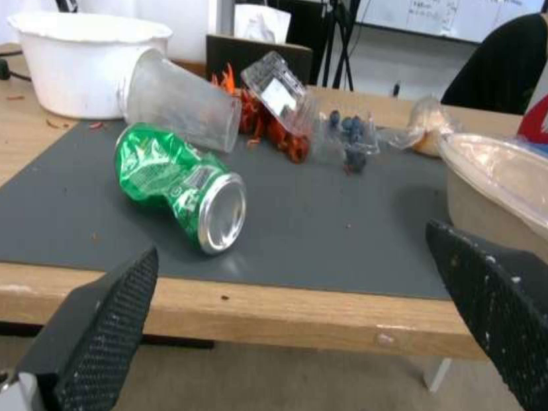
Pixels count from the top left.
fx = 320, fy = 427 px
How much depth separates the can at (181, 186) from pixel (331, 408)? 80.7 cm
What is the distance between pixel (316, 203) and pixel (521, 332), measured point to point? 29.6 cm
the depth at the mat at (316, 232)? 32.7 cm
the depth at pixel (316, 203)? 37.2 cm
Pixel (514, 366) — depth? 8.0 cm
Nearer to camera: pixel (409, 51), or pixel (152, 115)? Pixel (152, 115)
Identify the one closer to the camera: pixel (276, 218) or pixel (521, 332). Pixel (521, 332)
